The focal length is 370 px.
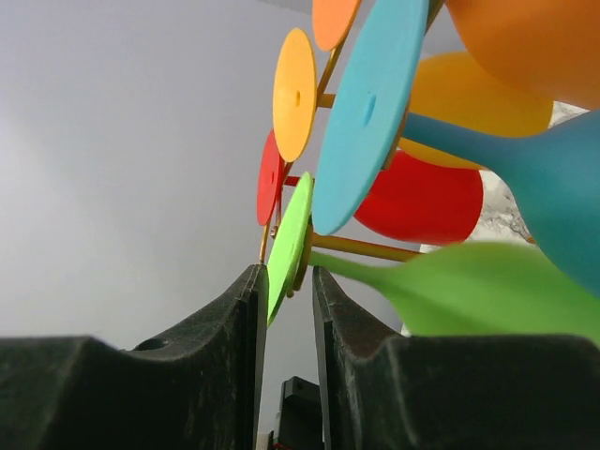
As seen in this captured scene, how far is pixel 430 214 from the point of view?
284mm

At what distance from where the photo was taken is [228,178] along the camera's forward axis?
2.273 feet

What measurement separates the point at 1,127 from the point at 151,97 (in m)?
0.251

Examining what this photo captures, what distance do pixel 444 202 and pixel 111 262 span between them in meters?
0.600

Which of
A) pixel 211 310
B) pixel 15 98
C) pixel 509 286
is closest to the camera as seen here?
pixel 211 310

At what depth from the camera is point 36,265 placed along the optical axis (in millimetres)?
641

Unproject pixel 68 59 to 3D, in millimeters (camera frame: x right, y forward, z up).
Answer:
(-406, 629, 292)

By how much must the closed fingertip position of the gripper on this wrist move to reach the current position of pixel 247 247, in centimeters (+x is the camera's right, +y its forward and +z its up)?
(-9.9, 55.7, -1.8)

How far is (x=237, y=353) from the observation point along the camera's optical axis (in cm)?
9.0

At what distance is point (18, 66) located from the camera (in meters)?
0.615

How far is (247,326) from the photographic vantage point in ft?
0.332

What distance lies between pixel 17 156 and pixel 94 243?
0.634 ft

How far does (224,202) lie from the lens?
69.4 cm

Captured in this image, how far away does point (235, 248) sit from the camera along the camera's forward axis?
0.702 meters

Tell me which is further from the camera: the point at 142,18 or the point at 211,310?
the point at 142,18

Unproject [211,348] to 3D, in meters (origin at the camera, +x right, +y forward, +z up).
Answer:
(-0.017, 0.070, -0.023)

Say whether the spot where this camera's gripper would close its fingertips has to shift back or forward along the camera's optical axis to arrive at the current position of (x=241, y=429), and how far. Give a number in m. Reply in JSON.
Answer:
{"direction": "back", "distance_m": 0.055}

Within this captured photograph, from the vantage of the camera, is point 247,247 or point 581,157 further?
point 247,247

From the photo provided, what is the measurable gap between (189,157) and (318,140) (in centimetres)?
24.6

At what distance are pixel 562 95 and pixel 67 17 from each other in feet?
2.464

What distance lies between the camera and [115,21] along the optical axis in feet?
2.094

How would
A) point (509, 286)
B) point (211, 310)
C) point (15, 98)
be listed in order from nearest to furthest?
point (211, 310) → point (509, 286) → point (15, 98)

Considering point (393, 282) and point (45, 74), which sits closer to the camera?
point (393, 282)

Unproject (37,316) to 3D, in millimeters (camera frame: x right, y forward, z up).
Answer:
(-472, 647, -158)

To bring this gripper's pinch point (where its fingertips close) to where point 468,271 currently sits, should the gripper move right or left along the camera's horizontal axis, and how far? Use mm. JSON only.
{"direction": "right", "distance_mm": 75}

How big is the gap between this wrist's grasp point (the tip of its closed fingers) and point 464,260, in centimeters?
7.6

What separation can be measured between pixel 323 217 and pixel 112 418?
0.241ft
